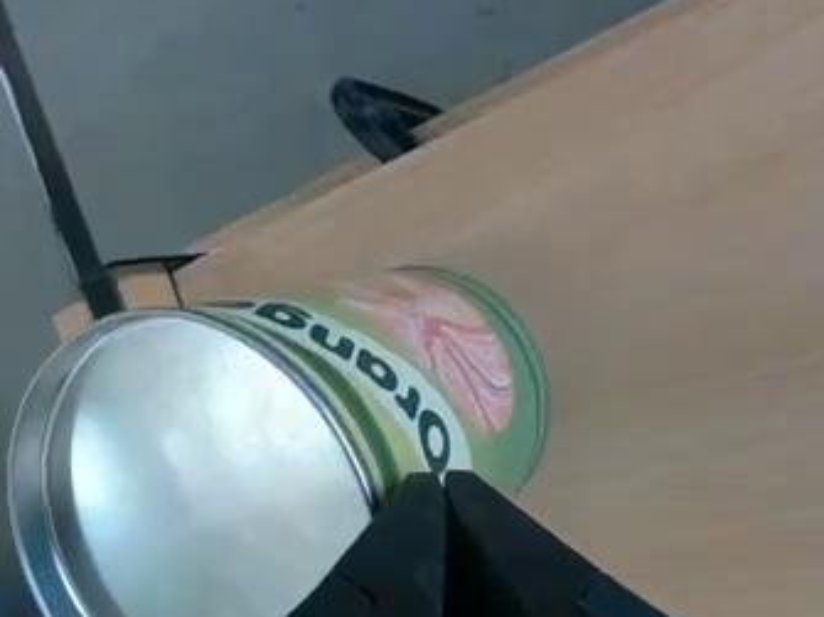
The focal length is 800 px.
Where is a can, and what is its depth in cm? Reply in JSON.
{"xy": [225, 424], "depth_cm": 12.9}
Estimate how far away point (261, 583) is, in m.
0.131
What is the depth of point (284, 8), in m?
1.256
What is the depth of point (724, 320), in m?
0.170
